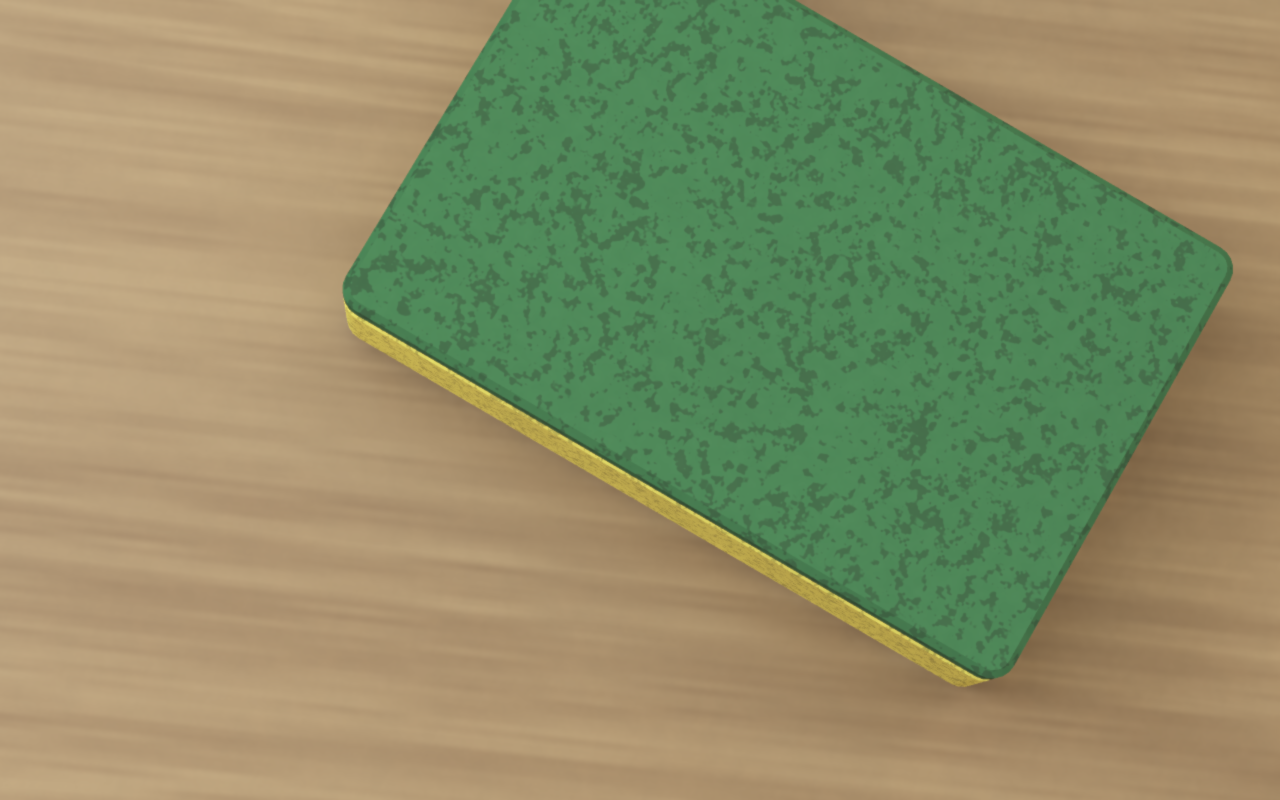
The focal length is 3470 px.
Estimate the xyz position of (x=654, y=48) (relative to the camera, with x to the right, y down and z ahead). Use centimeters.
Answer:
(0.2, -4.6, 45.3)

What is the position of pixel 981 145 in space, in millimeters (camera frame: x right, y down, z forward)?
(45, -33, 454)

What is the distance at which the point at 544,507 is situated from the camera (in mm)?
473

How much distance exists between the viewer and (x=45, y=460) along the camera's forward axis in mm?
470

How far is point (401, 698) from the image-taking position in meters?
0.469

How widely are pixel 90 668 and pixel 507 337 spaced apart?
75mm

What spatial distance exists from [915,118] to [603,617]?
0.080m

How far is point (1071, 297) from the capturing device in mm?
452

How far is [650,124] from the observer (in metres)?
0.452

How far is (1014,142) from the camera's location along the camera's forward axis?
454 millimetres

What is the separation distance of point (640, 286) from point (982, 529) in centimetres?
5.4

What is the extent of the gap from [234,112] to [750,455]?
0.294 feet

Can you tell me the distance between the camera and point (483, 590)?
47.2cm

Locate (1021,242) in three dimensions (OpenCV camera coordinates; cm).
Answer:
(5.0, -2.1, 45.3)

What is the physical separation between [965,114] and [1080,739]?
0.288 feet

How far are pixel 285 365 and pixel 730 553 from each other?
6.6cm

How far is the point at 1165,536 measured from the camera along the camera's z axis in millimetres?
478

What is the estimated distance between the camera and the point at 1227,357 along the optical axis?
0.482m
